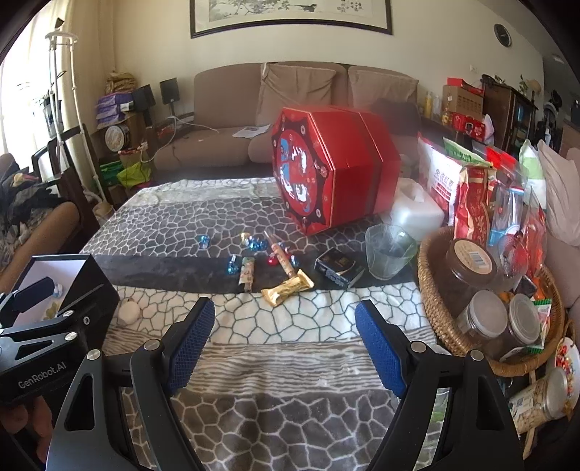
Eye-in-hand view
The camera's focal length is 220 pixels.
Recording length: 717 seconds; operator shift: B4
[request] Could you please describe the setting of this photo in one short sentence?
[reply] It is an indoor living area with a sofa behind a table.
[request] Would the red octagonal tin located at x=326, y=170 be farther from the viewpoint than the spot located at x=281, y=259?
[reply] no
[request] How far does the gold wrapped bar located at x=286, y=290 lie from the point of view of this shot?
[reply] It's about 351 mm away.
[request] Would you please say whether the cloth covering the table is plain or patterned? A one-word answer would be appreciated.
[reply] Patterned
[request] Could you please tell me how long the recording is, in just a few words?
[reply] 717 seconds
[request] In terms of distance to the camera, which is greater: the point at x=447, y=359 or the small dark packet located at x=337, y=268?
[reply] The small dark packet located at x=337, y=268, it's more distant.
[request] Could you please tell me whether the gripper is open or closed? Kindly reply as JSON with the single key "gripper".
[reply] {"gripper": "open"}
